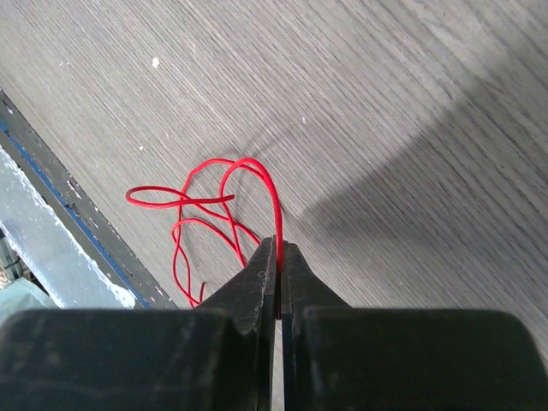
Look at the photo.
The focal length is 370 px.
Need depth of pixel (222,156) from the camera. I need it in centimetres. Around 17.1 centimetres
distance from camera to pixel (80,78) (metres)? Around 0.223 metres
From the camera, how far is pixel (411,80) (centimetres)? Around 10.0 centimetres
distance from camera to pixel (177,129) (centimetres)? Around 18.4 centimetres
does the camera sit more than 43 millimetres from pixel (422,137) Yes
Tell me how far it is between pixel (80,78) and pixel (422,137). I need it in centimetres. Around 20.5 centimetres
